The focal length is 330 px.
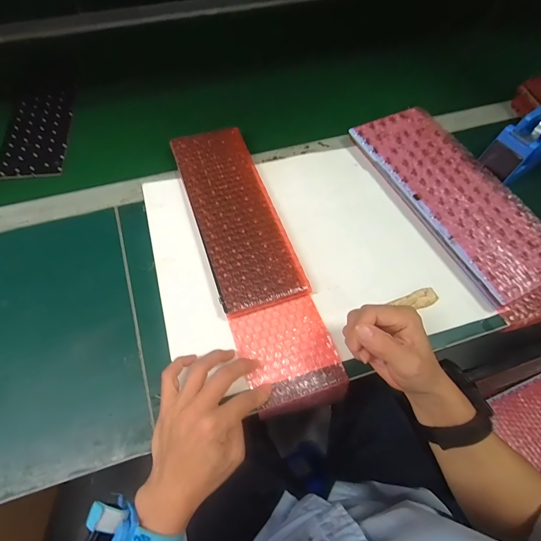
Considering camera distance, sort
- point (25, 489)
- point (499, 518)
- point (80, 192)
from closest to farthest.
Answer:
1. point (25, 489)
2. point (499, 518)
3. point (80, 192)

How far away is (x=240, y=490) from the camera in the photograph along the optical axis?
46.3cm

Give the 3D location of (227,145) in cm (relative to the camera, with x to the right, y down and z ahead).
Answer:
(-6.3, -18.0, 48.2)

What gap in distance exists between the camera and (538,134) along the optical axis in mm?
454

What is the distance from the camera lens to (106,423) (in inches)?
12.07

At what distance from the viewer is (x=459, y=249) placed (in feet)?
1.33

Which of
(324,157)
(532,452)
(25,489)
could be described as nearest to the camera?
(25,489)

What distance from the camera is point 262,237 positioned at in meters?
0.40

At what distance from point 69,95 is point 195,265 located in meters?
0.40

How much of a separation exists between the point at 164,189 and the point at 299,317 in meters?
0.25

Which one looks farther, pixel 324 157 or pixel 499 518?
pixel 324 157

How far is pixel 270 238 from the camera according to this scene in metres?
0.40

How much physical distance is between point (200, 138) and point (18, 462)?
1.438 ft

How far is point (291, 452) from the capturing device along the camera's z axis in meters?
0.94

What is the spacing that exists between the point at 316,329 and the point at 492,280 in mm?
214

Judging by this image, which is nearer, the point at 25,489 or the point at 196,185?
the point at 25,489

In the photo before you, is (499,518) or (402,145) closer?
(499,518)

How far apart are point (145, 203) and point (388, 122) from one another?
376 mm

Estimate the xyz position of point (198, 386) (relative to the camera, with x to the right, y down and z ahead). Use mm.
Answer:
(-66, 106, 292)

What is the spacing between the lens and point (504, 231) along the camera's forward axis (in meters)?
0.42

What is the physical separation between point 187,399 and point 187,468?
0.178 ft

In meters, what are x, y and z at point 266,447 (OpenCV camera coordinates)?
(-0.007, 0.292, 0.526)

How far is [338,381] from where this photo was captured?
34.0cm
